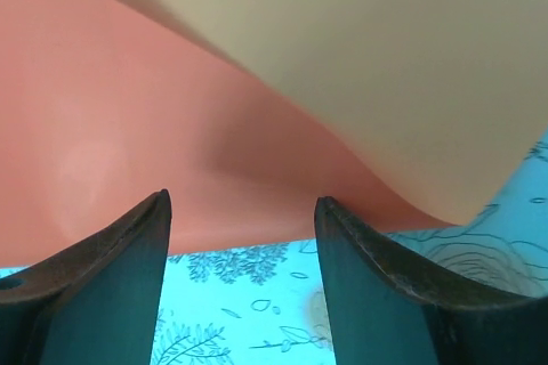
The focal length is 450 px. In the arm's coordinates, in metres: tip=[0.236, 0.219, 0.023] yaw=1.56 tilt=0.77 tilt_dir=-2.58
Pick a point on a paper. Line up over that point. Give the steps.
Paper: pixel (51, 104)
Where the gripper would land: (258, 195)
Error right in the picture ~ -0.099 m
Error up in the picture ~ 0.027 m
Picture right, in the arm's axes = (cos(yaw), sin(yaw)) = (cos(1.56), sin(1.56)) = (0.011, 1.000)
Picture up, in the arm's axes = (-sin(yaw), cos(yaw)) = (-1.000, 0.011)
Move = error right * picture right + error up * picture up = -0.099 * (0.011, 1.000) + 0.027 * (-1.000, 0.011) = (-0.028, -0.099) m
Goal = tip + move = (0.236, 0.219) + (-0.028, -0.099) = (0.208, 0.120) m
Distance to move = sqrt((-0.028)**2 + (-0.099)**2) = 0.103 m
Lined up before the move (within 0.02 m)? 0.103 >= 0.02, so no
